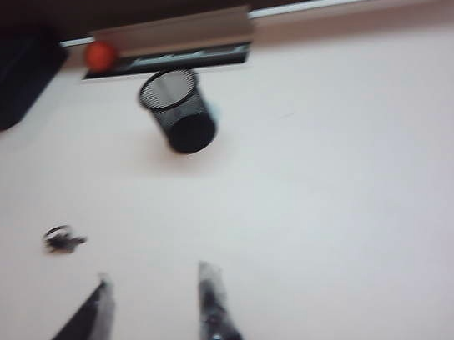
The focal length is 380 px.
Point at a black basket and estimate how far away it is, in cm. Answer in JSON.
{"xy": [177, 109], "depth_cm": 50.8}
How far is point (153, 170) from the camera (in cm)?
56.9
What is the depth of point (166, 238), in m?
0.480
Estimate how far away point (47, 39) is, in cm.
86.7
